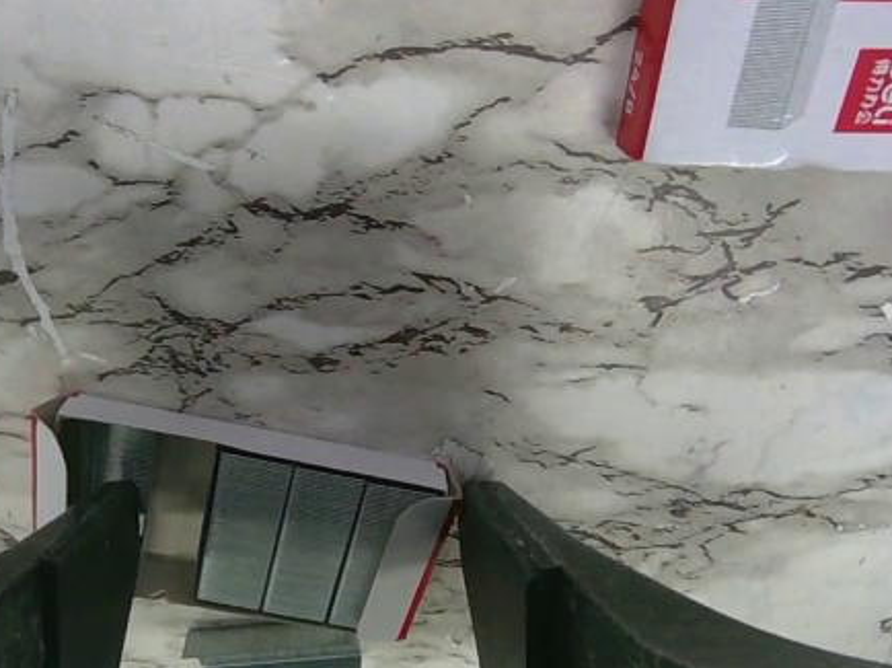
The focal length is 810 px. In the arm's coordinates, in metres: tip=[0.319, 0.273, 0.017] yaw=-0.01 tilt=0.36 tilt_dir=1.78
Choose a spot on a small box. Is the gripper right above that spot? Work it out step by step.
Small box: at (814, 27)
Going straight down, the gripper lands at: (299, 495)
Offset right in the image ≈ 0.064 m
Offset up in the image ≈ 0.081 m
Image right, in the arm's axes = (cos(yaw), sin(yaw)) = (cos(-0.01), sin(-0.01)) = (1.000, -0.010)
Image up, in the arm's axes = (-sin(yaw), cos(yaw)) = (0.010, 1.000)
Move = offset right * image right + offset up * image up = 0.064 * (1.000, -0.010) + 0.081 * (0.010, 1.000) = (0.065, 0.080) m
Target = tip + move = (0.319, 0.273) + (0.065, 0.080) = (0.384, 0.353) m
Length of the move = sqrt(0.065^2 + 0.080^2) = 0.103 m
Lined up (within 0.02 m)? 0.103 >= 0.02, so no
